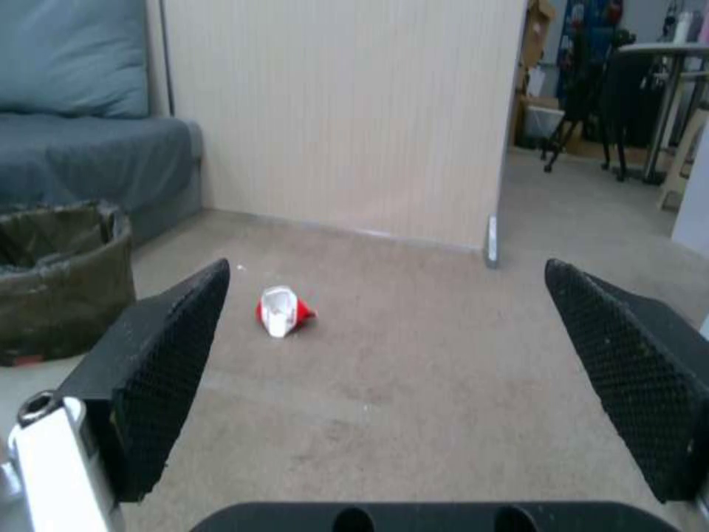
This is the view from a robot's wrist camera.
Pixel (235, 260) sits 116.5 cm from the camera.
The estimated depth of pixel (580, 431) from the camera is 66.0 cm.
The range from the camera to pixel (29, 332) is 44.8 cm.
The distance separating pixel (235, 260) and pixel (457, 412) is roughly 78.7 cm.
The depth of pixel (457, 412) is 67.8 cm.
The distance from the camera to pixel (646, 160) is 289.4 cm.
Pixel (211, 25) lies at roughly 137.3 cm from the camera.
